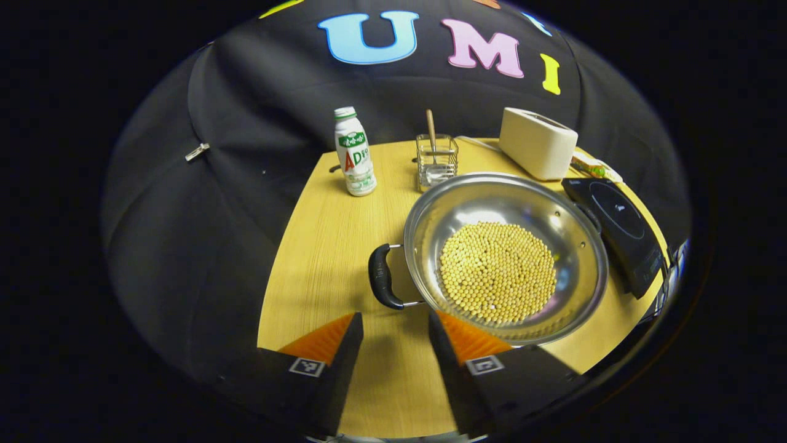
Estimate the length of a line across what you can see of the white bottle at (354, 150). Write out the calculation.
Actual span ≈ 5.7 cm
Edge pixels: (337, 155), (369, 147)
Apparent span = √((369 - 337)² + (155 - 147)²) = 33 px
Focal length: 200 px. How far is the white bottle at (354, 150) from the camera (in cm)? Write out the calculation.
Depth = focal length · actual span / apparent span = 200 · 5.7 / 33 = 34.5 cm
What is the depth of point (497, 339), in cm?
8.6
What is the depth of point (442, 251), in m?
0.250
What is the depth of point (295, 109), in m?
0.469
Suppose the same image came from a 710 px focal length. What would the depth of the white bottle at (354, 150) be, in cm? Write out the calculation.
Depth = focal length · actual span / apparent span = 710 · 5.7 / 33 = 122.6 cm
